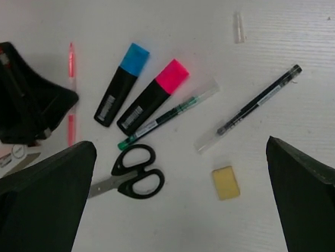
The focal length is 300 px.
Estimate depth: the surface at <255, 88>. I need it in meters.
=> It's roughly 0.323 m from the lens.
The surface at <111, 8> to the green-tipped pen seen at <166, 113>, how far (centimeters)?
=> I get 15.3 cm.
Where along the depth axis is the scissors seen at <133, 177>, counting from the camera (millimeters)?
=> Looks like 368 mm.
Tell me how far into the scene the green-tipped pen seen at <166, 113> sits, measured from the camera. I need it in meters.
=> Estimated at 0.348 m.
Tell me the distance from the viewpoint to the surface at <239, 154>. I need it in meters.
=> Around 0.331 m.
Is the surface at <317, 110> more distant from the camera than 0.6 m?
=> No
